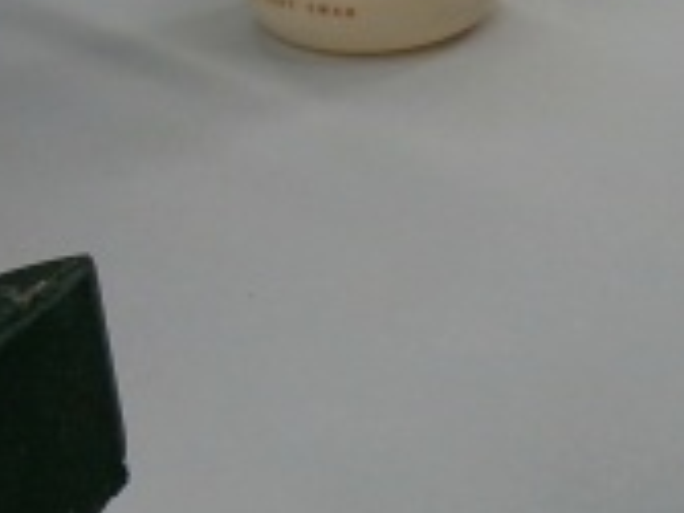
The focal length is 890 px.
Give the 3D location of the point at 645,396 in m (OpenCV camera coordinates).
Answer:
(0.065, 0.030, 0.182)

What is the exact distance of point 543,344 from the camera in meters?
0.200

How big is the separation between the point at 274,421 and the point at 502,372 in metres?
0.051

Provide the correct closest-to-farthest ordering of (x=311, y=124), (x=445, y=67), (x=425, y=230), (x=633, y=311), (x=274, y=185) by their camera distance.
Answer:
(x=633, y=311), (x=425, y=230), (x=274, y=185), (x=311, y=124), (x=445, y=67)

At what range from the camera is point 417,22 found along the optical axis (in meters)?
0.328

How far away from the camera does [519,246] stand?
23.3cm

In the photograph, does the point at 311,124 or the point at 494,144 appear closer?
the point at 494,144

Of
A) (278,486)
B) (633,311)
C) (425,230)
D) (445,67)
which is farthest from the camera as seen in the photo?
(445,67)

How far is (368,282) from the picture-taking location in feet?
0.744

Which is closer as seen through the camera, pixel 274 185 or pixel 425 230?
pixel 425 230

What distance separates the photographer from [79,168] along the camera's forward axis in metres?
0.290

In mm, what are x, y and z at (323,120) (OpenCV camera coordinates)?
(-5, -45, 304)

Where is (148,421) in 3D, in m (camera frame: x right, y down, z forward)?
(-0.040, 0.035, 0.196)

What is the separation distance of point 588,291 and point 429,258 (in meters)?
0.043

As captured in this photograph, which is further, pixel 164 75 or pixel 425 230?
pixel 164 75

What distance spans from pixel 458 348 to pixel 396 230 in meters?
0.052

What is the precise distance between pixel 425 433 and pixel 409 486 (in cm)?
1.4

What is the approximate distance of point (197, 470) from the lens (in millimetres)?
182

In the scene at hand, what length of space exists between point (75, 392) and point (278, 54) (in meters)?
0.280

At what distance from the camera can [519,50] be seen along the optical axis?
0.337m

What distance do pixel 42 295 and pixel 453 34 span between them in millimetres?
281

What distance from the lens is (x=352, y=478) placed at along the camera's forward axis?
0.575 feet

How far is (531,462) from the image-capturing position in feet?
0.564
